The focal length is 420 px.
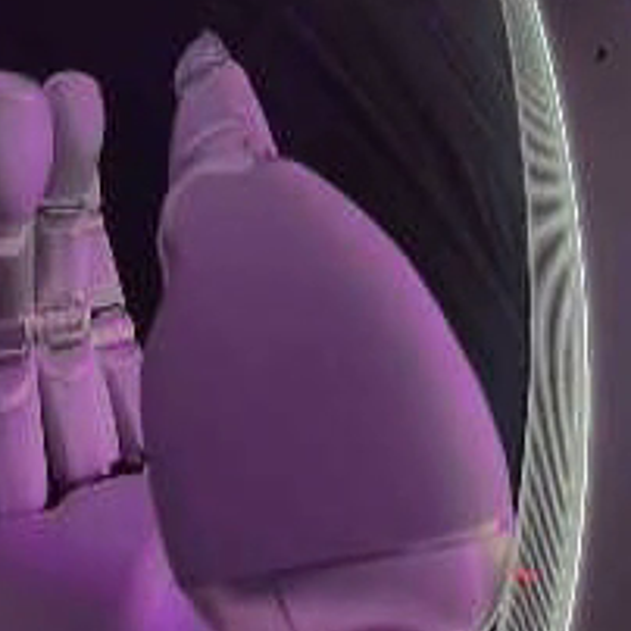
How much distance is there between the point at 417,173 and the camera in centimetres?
125.3

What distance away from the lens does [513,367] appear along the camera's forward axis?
170.1 cm

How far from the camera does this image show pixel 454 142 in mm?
1492

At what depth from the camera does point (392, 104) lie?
120.2 cm

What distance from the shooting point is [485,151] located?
171.7 centimetres

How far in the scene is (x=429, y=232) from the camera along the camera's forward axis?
49.86 inches

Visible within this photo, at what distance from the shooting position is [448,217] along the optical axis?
1.37m

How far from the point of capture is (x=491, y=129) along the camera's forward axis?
182.7 centimetres
